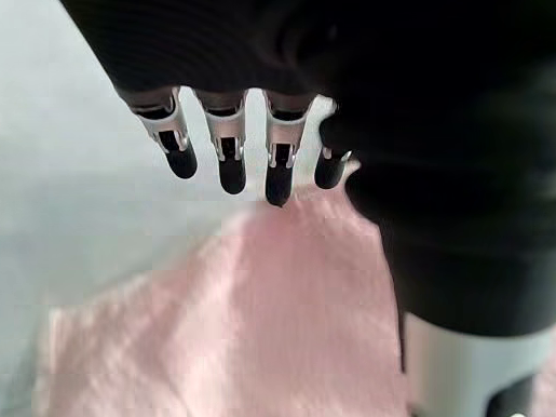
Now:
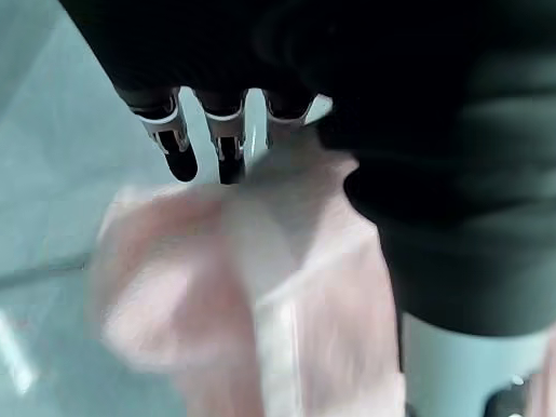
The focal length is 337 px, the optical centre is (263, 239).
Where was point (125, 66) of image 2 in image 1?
on the gripper
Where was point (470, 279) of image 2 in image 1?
on the gripper
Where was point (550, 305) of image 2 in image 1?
on the gripper
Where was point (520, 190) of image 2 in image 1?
on the gripper
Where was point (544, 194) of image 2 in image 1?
on the gripper
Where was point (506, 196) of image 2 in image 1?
on the gripper
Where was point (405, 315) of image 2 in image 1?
on the gripper
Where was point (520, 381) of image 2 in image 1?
on the gripper
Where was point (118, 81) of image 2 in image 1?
on the gripper
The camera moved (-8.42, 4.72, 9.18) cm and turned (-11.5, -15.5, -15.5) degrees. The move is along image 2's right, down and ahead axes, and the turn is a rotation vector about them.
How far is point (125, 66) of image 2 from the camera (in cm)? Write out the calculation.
Match in image 1: it moves with the camera, so can't triangulate
Depth: about 8.0 cm
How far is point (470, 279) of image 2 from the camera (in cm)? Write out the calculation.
Match in image 1: it moves with the camera, so can't triangulate
Depth: about 5.4 cm
